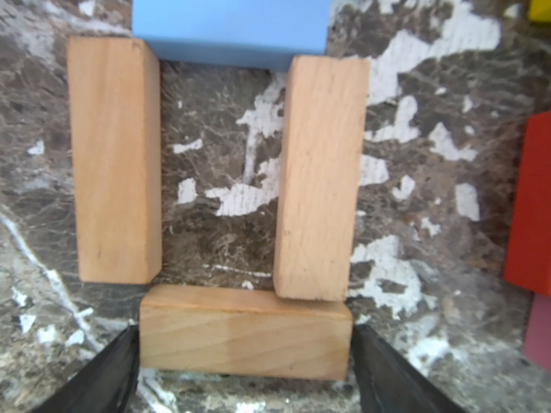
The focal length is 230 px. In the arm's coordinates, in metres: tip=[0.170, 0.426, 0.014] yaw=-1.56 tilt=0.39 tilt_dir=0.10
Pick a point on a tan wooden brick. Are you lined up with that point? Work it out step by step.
Tan wooden brick: pixel (244, 343)
Going straight down, the gripper lands at: (247, 339)
Gap right in the picture ≈ -0.001 m
Gap up in the picture ≈ 0.005 m
Picture right, in the arm's axes = (cos(yaw), sin(yaw)) = (cos(-1.56), sin(-1.56)) = (0.011, -1.000)
Picture up, in the arm's axes = (-sin(yaw), cos(yaw)) = (1.000, 0.011)
Move = gap right × picture right + gap up × picture up = -0.001 × (0.011, -1.000) + 0.005 × (1.000, 0.011) = (0.005, 0.001) m
Target = tip + move = (0.170, 0.426) + (0.005, 0.001) = (0.175, 0.427) m
Distance to move = √(0.005² + 0.001²) = 0.005 m
Lined up (within 0.02 m)? 0.005 < 0.02, so yes
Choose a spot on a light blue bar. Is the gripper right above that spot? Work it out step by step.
Light blue bar: pixel (229, 28)
Going straight down, the gripper lands at: (247, 339)
Gap right in the picture ≈ -0.006 m
Gap up in the picture ≈ 0.104 m
Picture right, in the arm's axes = (cos(yaw), sin(yaw)) = (cos(-1.56), sin(-1.56)) = (0.011, -1.000)
Picture up, in the arm's axes = (-sin(yaw), cos(yaw)) = (1.000, 0.011)
Move = gap right × picture right + gap up × picture up = -0.006 × (0.011, -1.000) + 0.104 × (1.000, 0.011) = (0.104, 0.007) m
Target = tip + move = (0.170, 0.426) + (0.104, 0.007) = (0.274, 0.433) m
Distance to move = √(0.104² + 0.007²) = 0.104 m
Lined up (within 0.02 m)? 0.104 ≥ 0.02, so no
